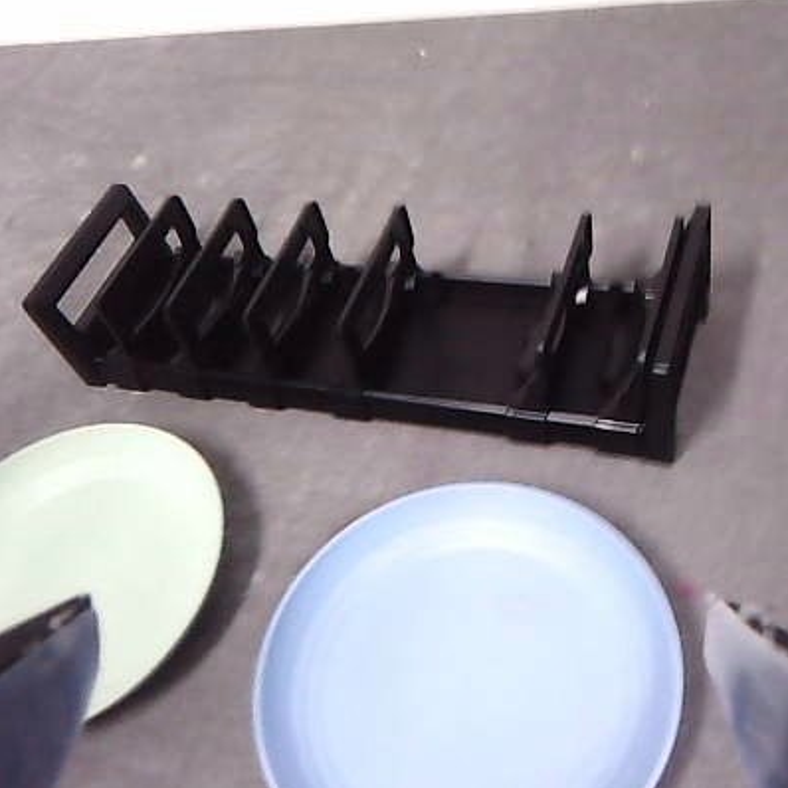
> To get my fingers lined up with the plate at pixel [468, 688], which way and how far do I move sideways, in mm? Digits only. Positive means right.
+22
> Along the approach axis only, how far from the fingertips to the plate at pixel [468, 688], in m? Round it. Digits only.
0.24
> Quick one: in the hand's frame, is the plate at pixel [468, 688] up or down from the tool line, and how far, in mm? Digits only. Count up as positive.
-190
